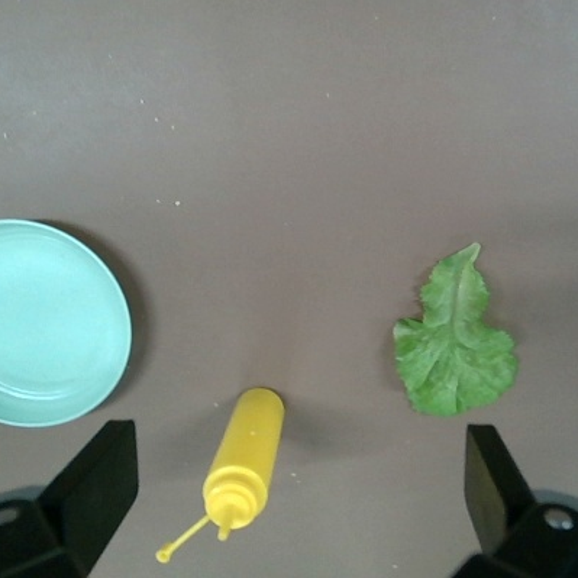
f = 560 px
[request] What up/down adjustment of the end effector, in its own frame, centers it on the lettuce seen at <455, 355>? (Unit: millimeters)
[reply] down by 100mm
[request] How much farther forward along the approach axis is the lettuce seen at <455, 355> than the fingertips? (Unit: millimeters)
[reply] about 361mm
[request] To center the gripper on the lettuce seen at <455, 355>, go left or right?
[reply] right
